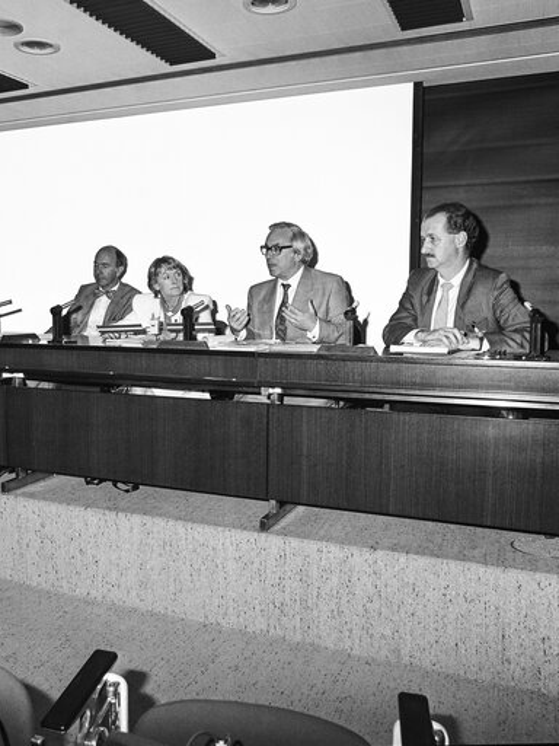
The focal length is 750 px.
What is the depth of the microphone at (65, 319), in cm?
352.7
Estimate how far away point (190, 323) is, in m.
3.207
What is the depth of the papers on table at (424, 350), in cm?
266.6
